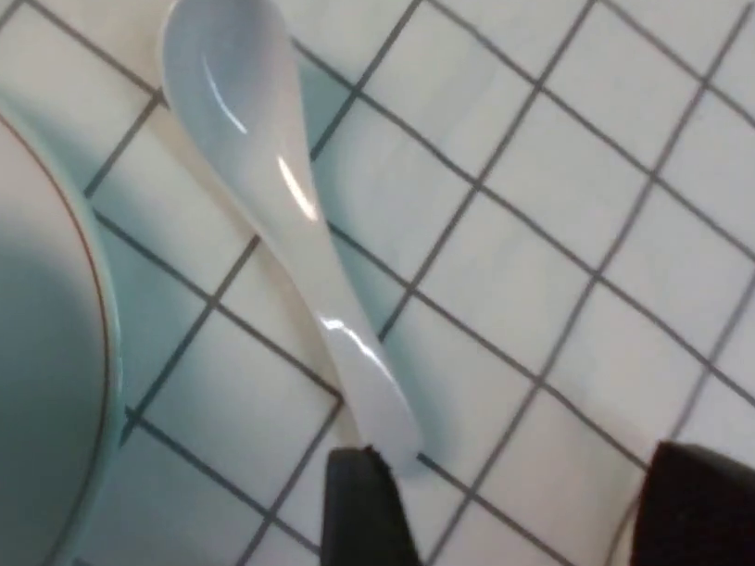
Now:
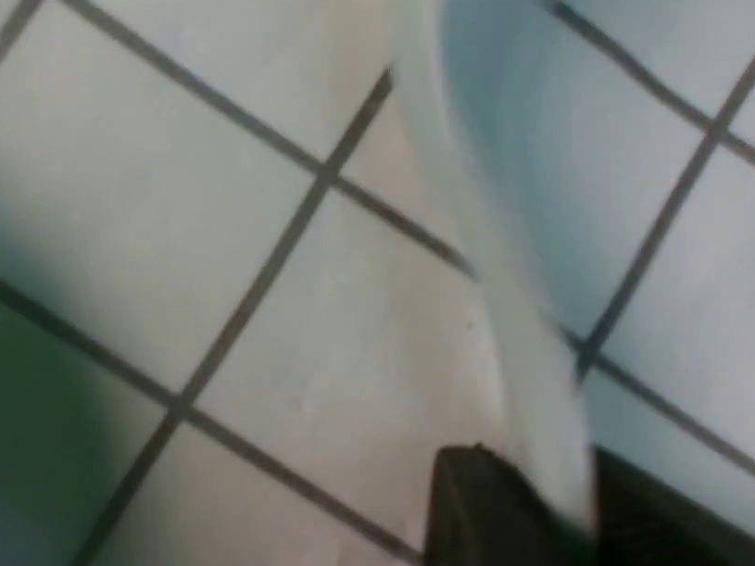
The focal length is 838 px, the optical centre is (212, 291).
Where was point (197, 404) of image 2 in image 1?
[221, 299]
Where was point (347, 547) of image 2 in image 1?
[289, 373]
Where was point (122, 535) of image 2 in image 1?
[183, 358]
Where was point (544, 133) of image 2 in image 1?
[390, 183]
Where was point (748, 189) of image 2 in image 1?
[490, 215]
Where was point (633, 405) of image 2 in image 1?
[430, 316]
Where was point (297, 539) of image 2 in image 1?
[265, 367]
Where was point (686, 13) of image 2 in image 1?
[461, 129]
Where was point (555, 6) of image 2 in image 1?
[397, 123]
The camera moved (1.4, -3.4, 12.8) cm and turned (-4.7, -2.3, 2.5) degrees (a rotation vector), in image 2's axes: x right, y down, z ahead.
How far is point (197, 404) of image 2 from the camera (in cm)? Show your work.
In image 1: (221, 299)
Lens distortion: small
Corrected for the turn = (221, 299) rotated by (4.7, 2.3, -2.5) degrees = (254, 229)
Shift in y = 229 - 404 = -175 px
Pixels from centre = 229 - 291 = -62 px
Depth = (focal length * move down - pixels from centre * move ahead) / shift = (838 * (-3.4) - (-62) * 12.8) / (-175) = (-2849.2 - (-793.6)) / (-175) = -2055.6 / (-175) = 11.7 cm
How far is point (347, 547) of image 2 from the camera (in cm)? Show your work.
In image 1: (289, 373)
Lens distortion: small
Corrected for the turn = (289, 373) rotated by (4.7, 2.3, -2.5) degrees = (325, 300)
Shift in y = 300 - 547 = -247 px
Pixels from centre = 300 - 291 = 9 px
Depth = (focal length * move down - pixels from centre * move ahead) / shift = (838 * (-3.4) - 9 * 12.8) / (-247) = (-2849.2 - 115.2) / (-247) = -2964.4 / (-247) = 12.0 cm
